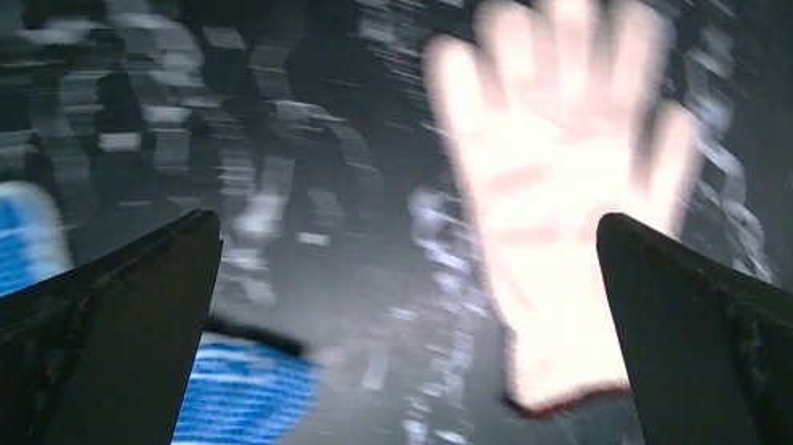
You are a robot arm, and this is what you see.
<question>What's the distance between the gripper's fingertips and the glove?
A. 5.1 inches B. 3.6 inches C. 7.2 inches D. 2.5 inches</question>
<answer>C</answer>
